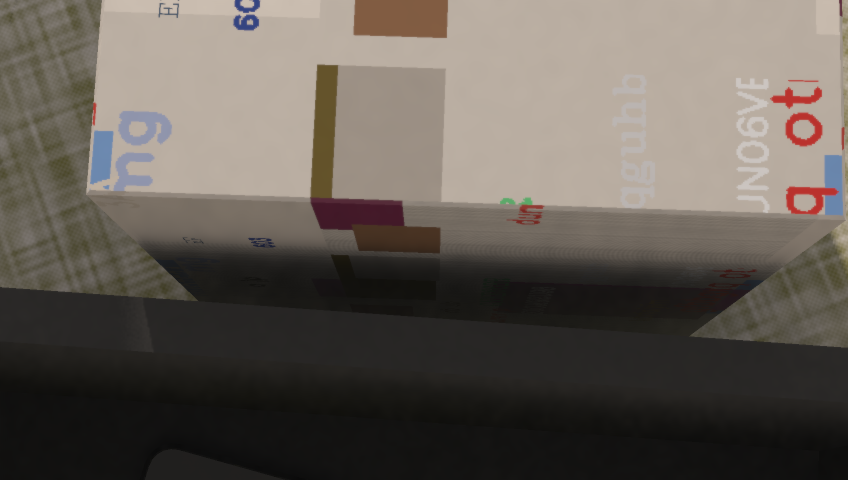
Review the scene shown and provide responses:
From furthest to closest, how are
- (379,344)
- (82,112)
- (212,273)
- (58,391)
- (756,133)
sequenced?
(82,112), (58,391), (212,273), (379,344), (756,133)

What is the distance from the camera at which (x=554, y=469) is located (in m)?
0.492

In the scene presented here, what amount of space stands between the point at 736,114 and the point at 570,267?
74mm

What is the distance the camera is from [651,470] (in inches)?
19.35

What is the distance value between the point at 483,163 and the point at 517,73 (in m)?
0.020

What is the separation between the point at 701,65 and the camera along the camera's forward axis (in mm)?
298

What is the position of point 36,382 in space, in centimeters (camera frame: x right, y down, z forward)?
(-11.7, 4.3, 44.7)

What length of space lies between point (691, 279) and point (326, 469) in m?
0.172

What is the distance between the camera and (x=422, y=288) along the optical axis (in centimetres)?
39.7

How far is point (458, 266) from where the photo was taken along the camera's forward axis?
1.185 feet

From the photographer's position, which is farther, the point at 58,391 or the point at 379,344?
the point at 58,391

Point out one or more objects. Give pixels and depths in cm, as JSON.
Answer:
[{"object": "box", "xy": [473, 152], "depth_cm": 29.5}]

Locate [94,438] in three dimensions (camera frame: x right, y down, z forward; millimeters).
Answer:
(-110, 66, 495)

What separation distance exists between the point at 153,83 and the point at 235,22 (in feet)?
0.068

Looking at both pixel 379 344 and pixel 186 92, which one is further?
pixel 379 344

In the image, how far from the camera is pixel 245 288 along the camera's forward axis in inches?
16.07

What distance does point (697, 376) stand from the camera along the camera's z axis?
33.0 centimetres

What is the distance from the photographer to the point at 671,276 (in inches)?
14.34
